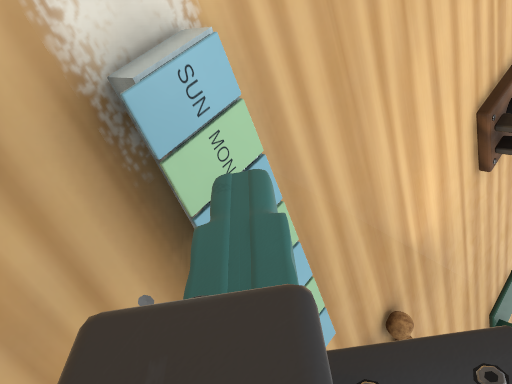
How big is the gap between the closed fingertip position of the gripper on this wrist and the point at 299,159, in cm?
17.8

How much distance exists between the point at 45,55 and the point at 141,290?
135mm

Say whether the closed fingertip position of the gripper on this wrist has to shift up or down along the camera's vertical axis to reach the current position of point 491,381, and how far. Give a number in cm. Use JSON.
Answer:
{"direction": "down", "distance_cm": 2.3}

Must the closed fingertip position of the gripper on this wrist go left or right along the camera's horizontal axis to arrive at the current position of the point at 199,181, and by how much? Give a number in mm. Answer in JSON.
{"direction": "left", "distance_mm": 27}

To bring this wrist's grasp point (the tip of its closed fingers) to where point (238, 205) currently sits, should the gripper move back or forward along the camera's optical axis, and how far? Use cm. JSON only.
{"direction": "back", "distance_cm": 2.6}

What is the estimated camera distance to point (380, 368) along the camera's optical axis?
0.067 m

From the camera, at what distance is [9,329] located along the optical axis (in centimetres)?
20.3

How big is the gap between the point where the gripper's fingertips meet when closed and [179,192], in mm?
71

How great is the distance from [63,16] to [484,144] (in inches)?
22.22

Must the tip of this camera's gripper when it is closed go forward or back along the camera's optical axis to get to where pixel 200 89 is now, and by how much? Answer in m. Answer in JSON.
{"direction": "forward", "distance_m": 0.057}

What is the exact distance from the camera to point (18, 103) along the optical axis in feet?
0.609

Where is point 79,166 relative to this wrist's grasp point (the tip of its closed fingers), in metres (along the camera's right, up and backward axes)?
(-0.083, 0.017, -0.052)

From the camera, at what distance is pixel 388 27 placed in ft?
1.245

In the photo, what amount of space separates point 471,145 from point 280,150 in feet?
1.278

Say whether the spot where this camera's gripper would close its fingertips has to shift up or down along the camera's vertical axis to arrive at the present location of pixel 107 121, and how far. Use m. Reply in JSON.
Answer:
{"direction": "up", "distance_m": 0.040}

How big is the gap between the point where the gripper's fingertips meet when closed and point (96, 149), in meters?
0.098

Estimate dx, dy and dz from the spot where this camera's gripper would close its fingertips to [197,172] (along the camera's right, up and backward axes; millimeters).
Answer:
(-27, 14, -67)

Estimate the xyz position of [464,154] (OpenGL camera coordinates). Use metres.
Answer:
(0.278, 0.050, -0.574)

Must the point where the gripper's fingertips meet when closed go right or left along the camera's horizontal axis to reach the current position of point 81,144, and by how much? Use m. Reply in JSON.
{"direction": "left", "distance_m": 0.082}

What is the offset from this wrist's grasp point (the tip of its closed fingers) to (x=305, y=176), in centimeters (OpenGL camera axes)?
(4.2, 1.7, -18.1)
